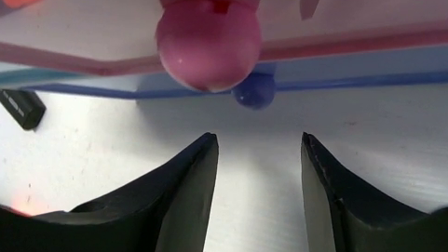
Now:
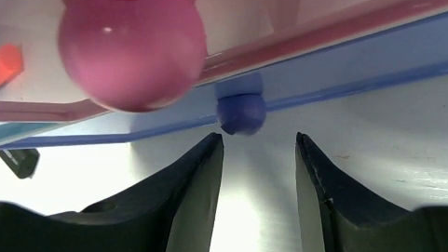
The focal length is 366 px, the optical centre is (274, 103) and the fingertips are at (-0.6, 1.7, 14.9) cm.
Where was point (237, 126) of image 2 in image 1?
[248, 101]
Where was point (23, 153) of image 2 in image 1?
[27, 102]
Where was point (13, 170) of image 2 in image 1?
[17, 120]
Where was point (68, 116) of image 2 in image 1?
[102, 73]
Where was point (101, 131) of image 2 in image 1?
[117, 86]
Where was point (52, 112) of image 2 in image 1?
[89, 66]
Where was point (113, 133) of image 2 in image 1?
[123, 89]
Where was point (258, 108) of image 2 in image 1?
[269, 88]
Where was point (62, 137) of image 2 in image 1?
[79, 86]
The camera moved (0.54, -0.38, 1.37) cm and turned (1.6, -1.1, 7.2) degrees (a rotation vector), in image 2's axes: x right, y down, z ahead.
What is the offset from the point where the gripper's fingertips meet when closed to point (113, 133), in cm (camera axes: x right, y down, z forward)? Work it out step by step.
Match in image 1: (123, 89)
Lens distortion: small
With the camera's turn undone = (123, 89) rotated by (-1.6, 1.1, -7.2) degrees = (131, 118)
Parallax in x = 131 - 113 = 18 px
Pixels from centre = 131 - 274 = -143 px
Depth = (focal length * move right - pixels from centre * move ahead) / parallax = (366 * 0.54 - (-143) * 1.37) / 18 = (197.64 - (-195.91)) / 18 = 393.55 / 18 = 21.9 cm
Right of the camera = (x - centre x) * depth / focal length = (113 - 274) * 21.9 / 366 = -9.6 cm
Down from the camera = (y - centre y) * depth / focal length = (133 - 103) * 21.9 / 366 = 1.8 cm
Offset = (right, down, depth) - fingertips = (-9.6, 1.8, 21.9) - (-0.6, 1.7, 14.9) = (-9.0, 0.1, 7.0) cm
Is that point where the fingertips would close? no
